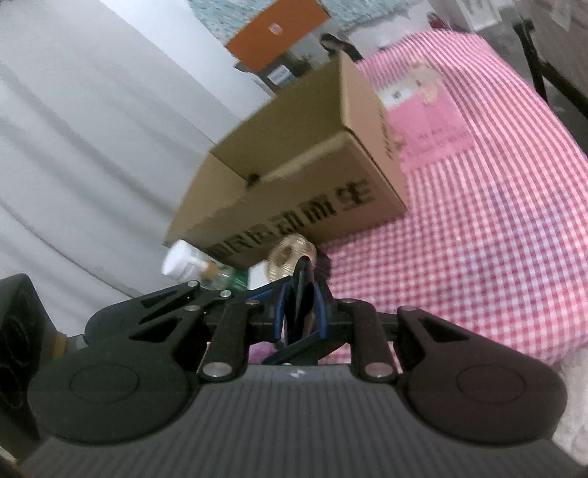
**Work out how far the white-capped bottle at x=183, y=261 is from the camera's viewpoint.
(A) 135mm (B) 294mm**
(B)

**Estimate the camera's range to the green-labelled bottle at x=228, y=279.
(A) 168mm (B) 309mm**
(B)

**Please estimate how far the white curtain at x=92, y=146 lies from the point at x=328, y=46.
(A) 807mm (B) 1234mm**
(B)

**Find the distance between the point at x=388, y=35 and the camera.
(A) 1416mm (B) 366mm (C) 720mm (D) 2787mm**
(A)

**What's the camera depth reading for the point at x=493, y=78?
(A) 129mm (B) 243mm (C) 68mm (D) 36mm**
(B)

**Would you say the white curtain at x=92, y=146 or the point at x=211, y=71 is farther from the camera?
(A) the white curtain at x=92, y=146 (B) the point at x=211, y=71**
(B)

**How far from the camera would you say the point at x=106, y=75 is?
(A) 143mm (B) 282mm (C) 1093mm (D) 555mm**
(C)

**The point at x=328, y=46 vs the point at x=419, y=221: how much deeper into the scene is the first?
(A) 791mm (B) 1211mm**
(A)

